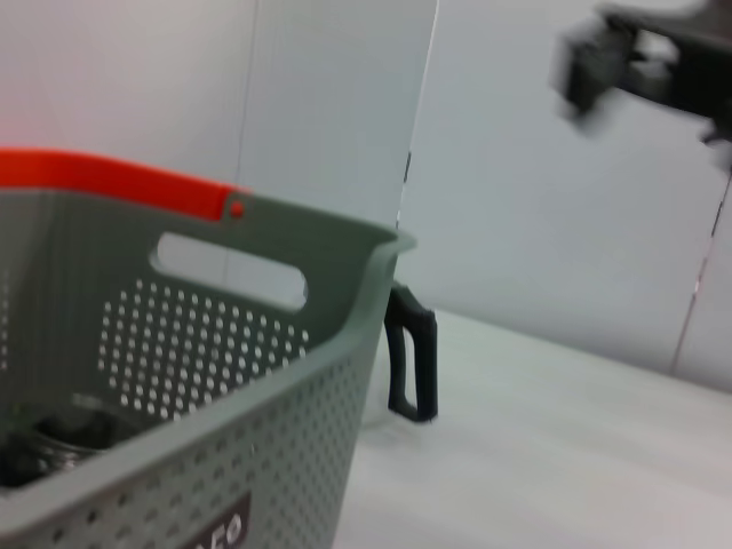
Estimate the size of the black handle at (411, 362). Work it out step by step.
True size ≈ 10.5 cm
Edge pixels: (410, 290), (412, 421)
Size in the image = sqrt((412 - 410)^2 + (421 - 290)^2) = 131 px
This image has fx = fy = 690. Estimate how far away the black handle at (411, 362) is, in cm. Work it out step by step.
Distance = focal length * true size / size in the image = 690 * 10.5 / 131 = 55.3 cm
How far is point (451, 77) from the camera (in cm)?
92.8
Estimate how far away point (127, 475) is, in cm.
17.1
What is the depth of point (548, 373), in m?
0.775
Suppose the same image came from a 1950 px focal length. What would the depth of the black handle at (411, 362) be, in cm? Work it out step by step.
Distance = focal length * true size / size in the image = 1950 * 10.5 / 131 = 156.3 cm
